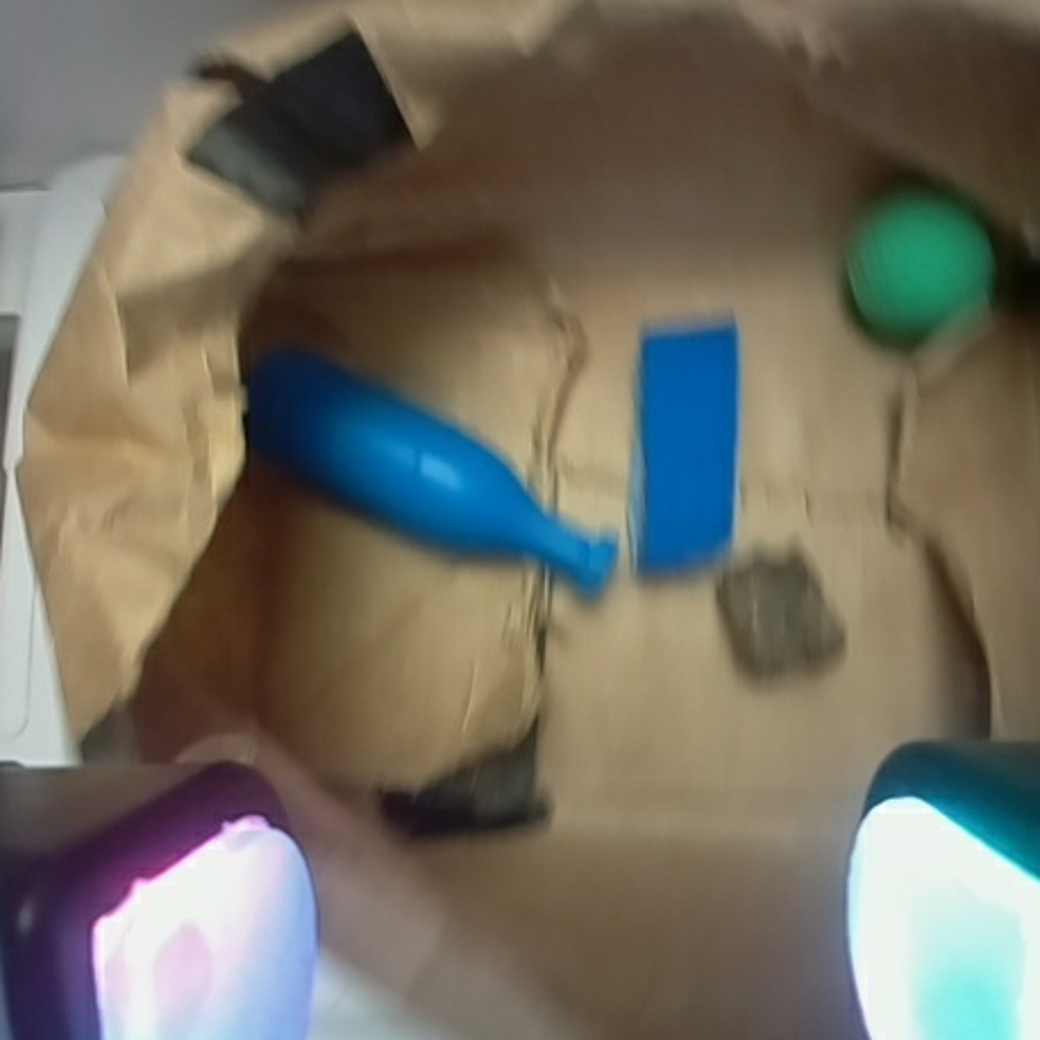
Question: The blue tape strip: how long?
1: 138mm
2: 36mm
3: 71mm
Answer: 3

Question: Before the grasp: does the blue tape strip fit within a 70mm grip aperture?
1: Yes
2: No
Answer: 1

Question: Between the blue bowling-pin-shaped bottle at (x=414, y=475) and the green ball at (x=920, y=264), what's the distance?
1: 72mm
2: 153mm
Answer: 2

